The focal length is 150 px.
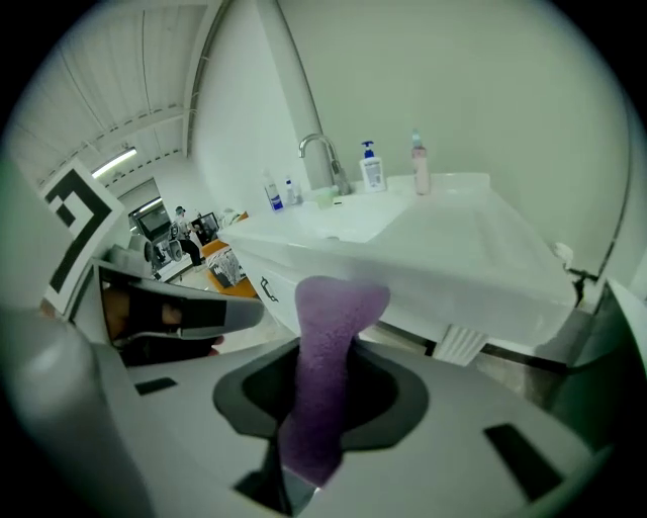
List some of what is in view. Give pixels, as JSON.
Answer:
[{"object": "purple spongy strip", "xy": [333, 317]}]

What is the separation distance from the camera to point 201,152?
176.0 centimetres

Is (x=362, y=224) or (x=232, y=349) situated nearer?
(x=362, y=224)

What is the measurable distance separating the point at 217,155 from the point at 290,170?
1425mm

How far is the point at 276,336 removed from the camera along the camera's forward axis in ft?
3.285

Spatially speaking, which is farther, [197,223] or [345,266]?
[197,223]

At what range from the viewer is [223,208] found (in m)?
2.206

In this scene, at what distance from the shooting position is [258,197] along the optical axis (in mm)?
1217

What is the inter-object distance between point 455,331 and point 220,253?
2.396 m

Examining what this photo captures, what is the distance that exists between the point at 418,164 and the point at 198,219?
4.129m

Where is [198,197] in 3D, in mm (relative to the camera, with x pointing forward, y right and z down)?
(3001, -3165, -1569)

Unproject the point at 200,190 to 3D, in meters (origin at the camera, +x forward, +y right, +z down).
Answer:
(2.978, -3.110, -1.743)

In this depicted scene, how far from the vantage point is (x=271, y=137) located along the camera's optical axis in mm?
746

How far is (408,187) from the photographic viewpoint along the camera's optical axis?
442 millimetres

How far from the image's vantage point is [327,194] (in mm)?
585

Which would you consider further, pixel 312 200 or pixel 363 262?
pixel 312 200

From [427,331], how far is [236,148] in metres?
1.676

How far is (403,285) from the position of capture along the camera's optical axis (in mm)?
115
